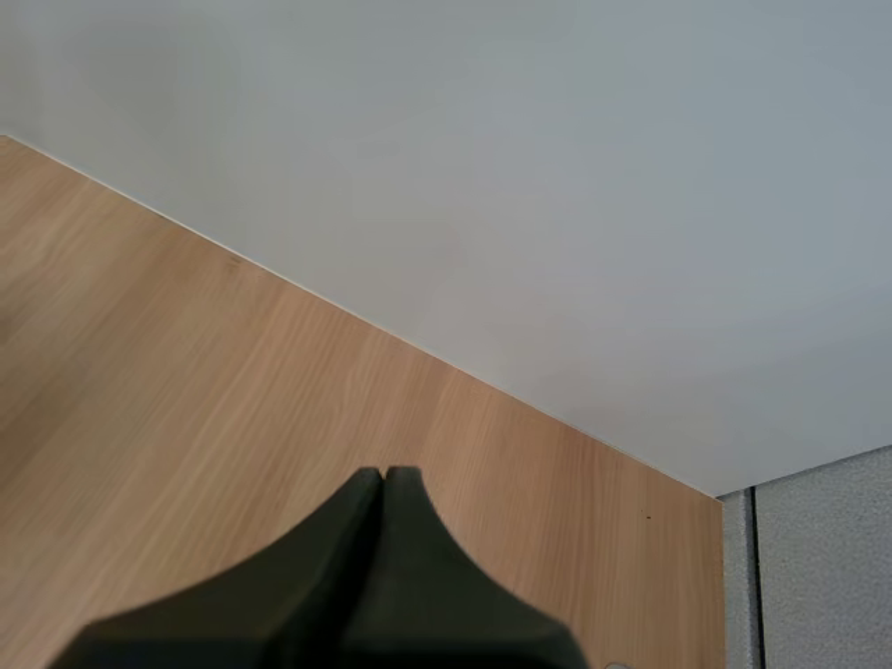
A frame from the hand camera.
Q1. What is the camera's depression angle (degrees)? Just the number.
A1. 53

